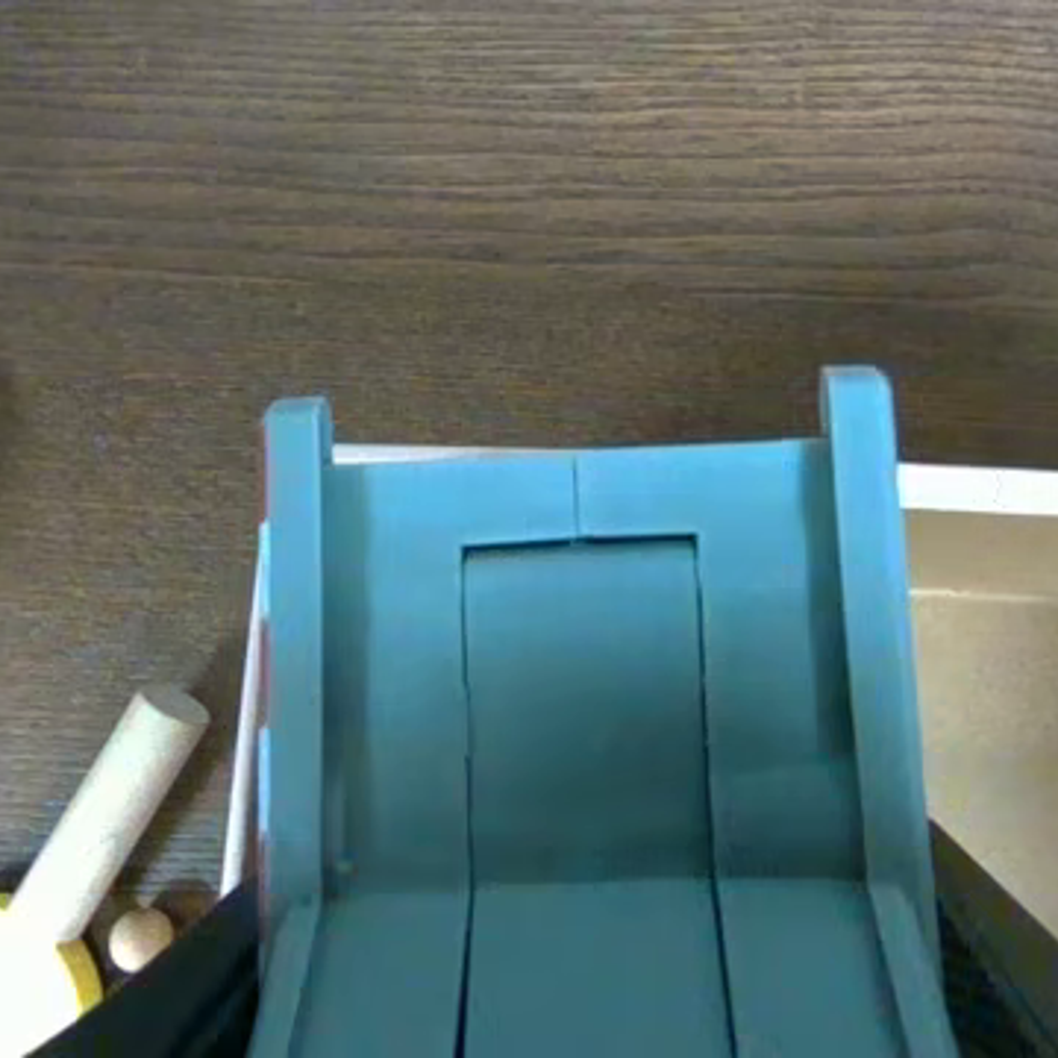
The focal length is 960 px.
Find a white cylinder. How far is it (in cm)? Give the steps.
Location: (166, 718)
Endpoints: (36, 932), (181, 694)
Size in pixels = sqrt((181 - 36)^2 + (932 - 694)^2) = 279 px
Physical size: about 5.5 cm
Distance from the camera = focal length * physical size / size in pixels = 960 * 5.5 / 279 = 18.9 cm
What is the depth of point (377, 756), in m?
0.071
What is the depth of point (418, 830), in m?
0.071
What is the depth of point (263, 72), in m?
0.226
